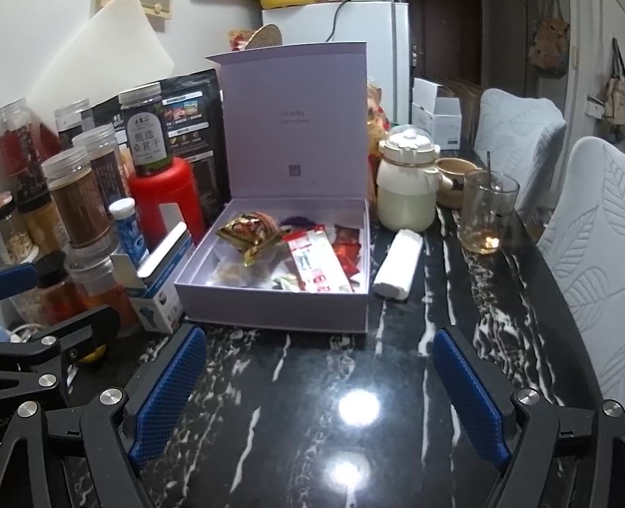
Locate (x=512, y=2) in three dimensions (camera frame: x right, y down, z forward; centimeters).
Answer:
(193.2, -240.7, 202.8)

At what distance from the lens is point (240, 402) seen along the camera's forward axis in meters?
0.29

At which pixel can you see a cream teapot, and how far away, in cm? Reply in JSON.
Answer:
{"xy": [407, 187], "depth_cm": 45.3}

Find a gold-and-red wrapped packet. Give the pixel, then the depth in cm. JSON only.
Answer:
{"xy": [250, 232], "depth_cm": 40.0}

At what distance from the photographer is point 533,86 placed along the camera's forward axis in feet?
7.01

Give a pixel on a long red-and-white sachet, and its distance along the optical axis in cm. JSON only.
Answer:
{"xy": [316, 267], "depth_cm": 40.3}

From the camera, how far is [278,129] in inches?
18.34

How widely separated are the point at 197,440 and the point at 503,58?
3766 mm

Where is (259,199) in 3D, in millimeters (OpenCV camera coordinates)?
(-86, -88, 522)

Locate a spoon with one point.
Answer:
(489, 162)

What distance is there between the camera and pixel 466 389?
0.09 meters

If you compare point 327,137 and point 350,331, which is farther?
point 327,137

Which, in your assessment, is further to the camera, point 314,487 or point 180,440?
point 180,440

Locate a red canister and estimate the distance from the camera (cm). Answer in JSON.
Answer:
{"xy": [167, 198], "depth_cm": 39.8}

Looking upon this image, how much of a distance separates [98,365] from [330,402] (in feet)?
0.91

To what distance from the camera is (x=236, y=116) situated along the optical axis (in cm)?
46.5

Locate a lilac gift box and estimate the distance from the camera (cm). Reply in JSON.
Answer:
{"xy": [274, 315], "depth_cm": 35.6}

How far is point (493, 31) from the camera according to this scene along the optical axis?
100.10 inches

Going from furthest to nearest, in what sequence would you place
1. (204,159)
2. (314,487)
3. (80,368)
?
(204,159) > (80,368) > (314,487)

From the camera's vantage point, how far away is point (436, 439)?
0.792ft

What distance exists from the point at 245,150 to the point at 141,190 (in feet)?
0.58

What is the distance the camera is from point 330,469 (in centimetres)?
23.1

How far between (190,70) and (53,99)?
0.48m
